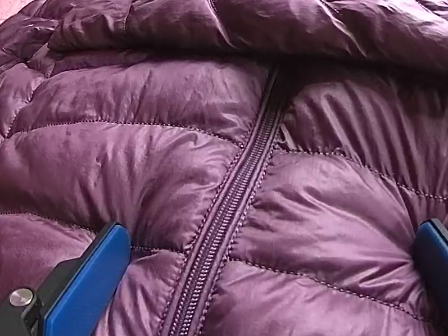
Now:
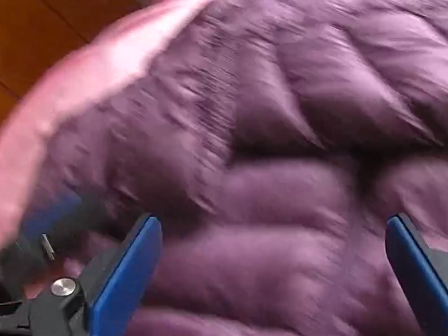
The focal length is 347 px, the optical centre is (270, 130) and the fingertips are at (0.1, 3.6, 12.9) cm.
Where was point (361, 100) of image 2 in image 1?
[291, 1]
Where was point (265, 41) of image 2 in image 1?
out of view
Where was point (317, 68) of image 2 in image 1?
out of view
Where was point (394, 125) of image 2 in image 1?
[323, 29]
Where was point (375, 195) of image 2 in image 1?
[289, 108]
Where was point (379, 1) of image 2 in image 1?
out of view
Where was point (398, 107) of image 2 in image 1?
[329, 13]
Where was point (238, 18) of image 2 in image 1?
out of view
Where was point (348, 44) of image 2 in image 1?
out of view
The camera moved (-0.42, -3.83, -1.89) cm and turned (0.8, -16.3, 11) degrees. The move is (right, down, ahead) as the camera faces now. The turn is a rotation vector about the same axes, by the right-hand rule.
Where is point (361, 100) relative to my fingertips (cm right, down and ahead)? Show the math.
In image 1: (291, 1)
Lens distortion: small
Corrected for the turn = (291, 1) rotated by (-0.8, 16.3, -11) degrees = (367, -11)
Parallax in y = -11 - 100 = -111 px
Pixels from centre = -11 - 130 = -141 px
Depth = (focal length * move down - pixels from centre * move ahead) / parallax = (347 * (-3.83) - (-141) * (-1.89)) / (-111) = (-1329.01 - 266.49) / (-111) = -1595.5 / (-111) = 14.4 cm
Right of the camera = (x - centre x) * depth / focal length = (361 - 270) * 14.4 / 347 = 3.8 cm
Down from the camera = (y - centre y) * depth / focal length = (100 - 130) * 14.4 / 347 = -1.2 cm
From the fingertips = (right, down, depth) - fingertips = (3.8, -1.2, 14.4) - (0.1, 3.6, 12.9) = (3.7, -4.8, 1.5) cm
Would closing now pinch that exact spot? no
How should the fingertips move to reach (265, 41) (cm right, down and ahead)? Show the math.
In image 1: out of view, so can't triangulate
Depth ≈ 20.2 cm
Right of the camera = (x - centre x) * depth / focal length = (265 - 270) * 20.2 / 347 = -0.3 cm
Down from the camera = (y - centre y) * depth / focal length = (41 - 130) * 20.2 / 347 = -5.2 cm
From the fingertips = (right, down, depth) - fingertips = (-0.3, -5.2, 20.2) - (0.1, 3.6, 12.9) = (-0.4, -8.8, 7.3) cm
Would closing now pinch that exact spot? no
